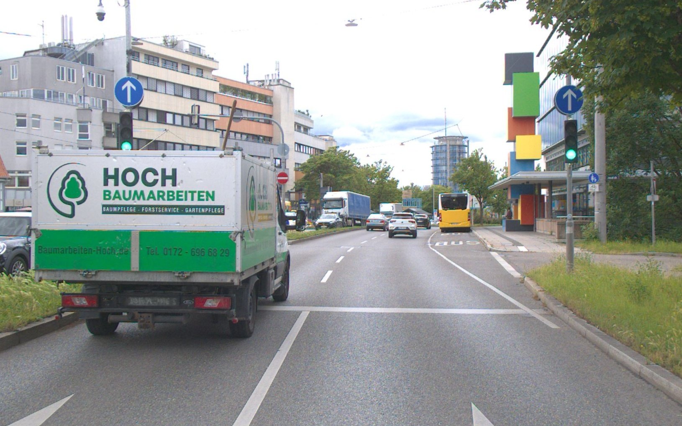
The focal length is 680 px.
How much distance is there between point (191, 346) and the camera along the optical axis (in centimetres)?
778

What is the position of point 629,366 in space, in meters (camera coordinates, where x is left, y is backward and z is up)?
(-2.95, -6.85, -1.49)

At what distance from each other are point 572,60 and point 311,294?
5974mm

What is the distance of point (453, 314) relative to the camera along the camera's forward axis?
10.2 m

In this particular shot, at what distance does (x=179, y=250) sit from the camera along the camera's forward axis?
630 centimetres

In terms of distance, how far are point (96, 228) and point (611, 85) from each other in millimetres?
6642

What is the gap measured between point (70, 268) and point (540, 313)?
690 centimetres

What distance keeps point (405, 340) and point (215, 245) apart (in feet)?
9.67

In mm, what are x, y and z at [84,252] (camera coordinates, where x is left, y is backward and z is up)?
(2367, -6282, -347)

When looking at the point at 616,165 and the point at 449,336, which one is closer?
the point at 449,336

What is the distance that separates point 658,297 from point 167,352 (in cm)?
717

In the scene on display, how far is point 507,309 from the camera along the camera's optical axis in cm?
1075

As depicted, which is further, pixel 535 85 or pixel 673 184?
pixel 535 85

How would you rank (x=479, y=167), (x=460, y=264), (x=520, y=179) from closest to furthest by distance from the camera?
1. (x=460, y=264)
2. (x=520, y=179)
3. (x=479, y=167)

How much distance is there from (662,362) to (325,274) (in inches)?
412

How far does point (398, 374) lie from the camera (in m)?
6.43

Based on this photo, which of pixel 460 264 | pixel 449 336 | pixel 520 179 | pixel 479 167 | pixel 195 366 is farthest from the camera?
pixel 479 167

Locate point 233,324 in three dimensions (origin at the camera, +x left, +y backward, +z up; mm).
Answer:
(1102, -6964, -1094)

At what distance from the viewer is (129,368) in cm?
665

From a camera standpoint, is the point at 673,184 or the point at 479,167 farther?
the point at 479,167

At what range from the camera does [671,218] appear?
29887 mm

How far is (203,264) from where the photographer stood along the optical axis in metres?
6.30

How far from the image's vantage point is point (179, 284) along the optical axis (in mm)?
6300
